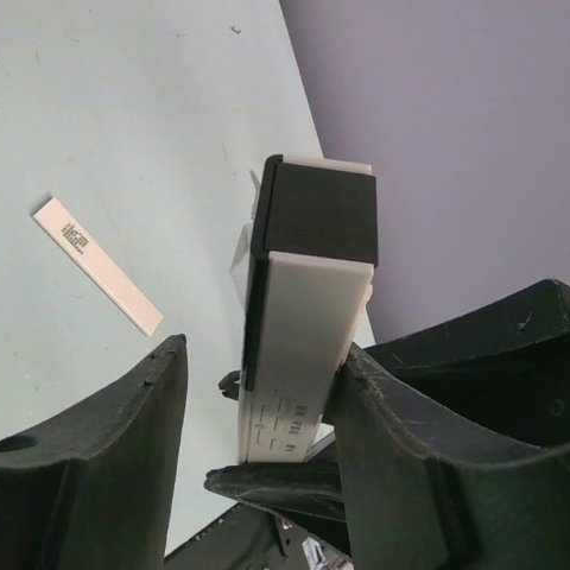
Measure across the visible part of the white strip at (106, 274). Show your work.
Actual size ≈ 15.0 cm
Endpoints: (43, 207), (156, 327)
Size in pixels = √((156 - 43)² + (327 - 207)²) = 165 px
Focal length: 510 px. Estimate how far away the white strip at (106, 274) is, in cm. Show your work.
Depth = focal length · actual size / size in pixels = 510 · 15.0 / 165 = 46.4 cm
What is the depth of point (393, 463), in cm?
7.9
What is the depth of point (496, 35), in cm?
71.8
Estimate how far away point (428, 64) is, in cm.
77.8
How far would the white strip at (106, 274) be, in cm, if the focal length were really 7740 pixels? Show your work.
Depth = focal length · actual size / size in pixels = 7740 · 15.0 / 165 = 703.6 cm
